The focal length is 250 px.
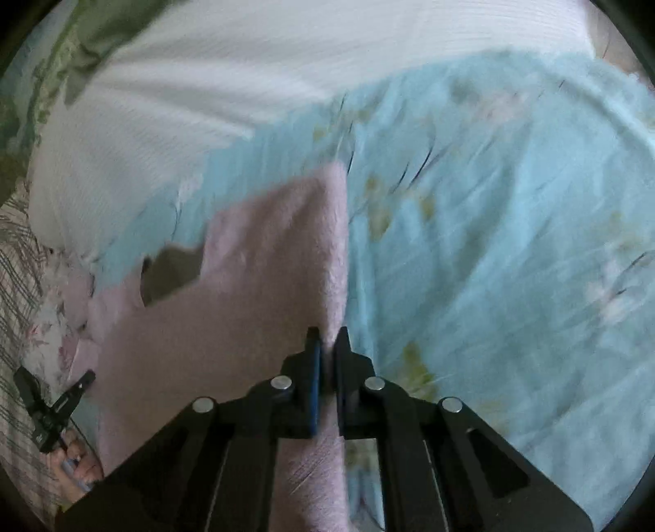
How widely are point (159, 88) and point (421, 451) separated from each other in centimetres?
40.5

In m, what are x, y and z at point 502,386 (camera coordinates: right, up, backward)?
(0.083, -0.054, -0.087)

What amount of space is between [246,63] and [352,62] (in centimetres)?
12.7

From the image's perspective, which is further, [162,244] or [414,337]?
[162,244]

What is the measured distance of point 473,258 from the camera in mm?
123

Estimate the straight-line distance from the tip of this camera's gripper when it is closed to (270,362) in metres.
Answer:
0.04

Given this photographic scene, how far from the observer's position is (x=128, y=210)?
36.0 cm

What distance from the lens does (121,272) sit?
33.5 centimetres

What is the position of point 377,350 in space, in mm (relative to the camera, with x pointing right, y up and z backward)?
(28, -43, -129)

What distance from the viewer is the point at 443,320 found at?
0.392 ft

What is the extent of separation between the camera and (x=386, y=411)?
0.06 m

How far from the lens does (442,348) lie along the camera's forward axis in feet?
0.37

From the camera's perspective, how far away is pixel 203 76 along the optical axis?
0.21 m

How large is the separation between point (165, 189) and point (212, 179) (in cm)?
12.6

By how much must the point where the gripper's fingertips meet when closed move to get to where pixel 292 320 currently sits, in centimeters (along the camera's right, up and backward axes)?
(-2.0, 0.9, -0.9)

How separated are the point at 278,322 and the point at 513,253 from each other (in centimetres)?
14.1

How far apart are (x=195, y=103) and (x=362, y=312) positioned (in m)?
0.32

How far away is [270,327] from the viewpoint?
14.7cm

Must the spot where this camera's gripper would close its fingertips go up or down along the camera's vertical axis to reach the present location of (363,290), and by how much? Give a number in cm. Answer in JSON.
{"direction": "up", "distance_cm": 2.5}

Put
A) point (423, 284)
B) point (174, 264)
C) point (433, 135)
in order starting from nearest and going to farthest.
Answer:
point (423, 284), point (433, 135), point (174, 264)

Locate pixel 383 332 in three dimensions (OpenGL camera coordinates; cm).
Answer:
(3.1, -3.4, -13.2)

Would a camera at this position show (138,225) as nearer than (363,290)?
No

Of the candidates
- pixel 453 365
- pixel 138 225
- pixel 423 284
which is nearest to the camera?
pixel 453 365

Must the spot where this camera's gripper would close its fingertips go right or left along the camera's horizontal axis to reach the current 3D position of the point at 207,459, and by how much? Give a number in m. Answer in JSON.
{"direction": "left", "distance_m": 0.033}

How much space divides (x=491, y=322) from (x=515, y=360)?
0.079 ft

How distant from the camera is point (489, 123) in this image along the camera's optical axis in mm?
145

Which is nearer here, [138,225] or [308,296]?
[308,296]
